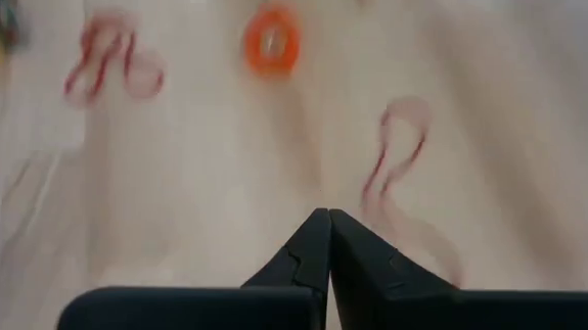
Seen from the camera, pixel x=291, y=133 lies at a depth of 22.2 centimetres.
Comparing pixel x=60, y=231 with pixel x=407, y=84, the object at greater depth is pixel x=407, y=84.
The real-world distance between pixel x=407, y=84 and pixel x=291, y=133 is approximately 9.6 centimetres.
From the lens, pixel x=398, y=262 is about 6.9 centimetres away.
Pixel x=33, y=145 sits 20.8 centimetres from the camera.
A string stretched from pixel x=398, y=262 to pixel x=33, y=145 would measure 23.3 centimetres.
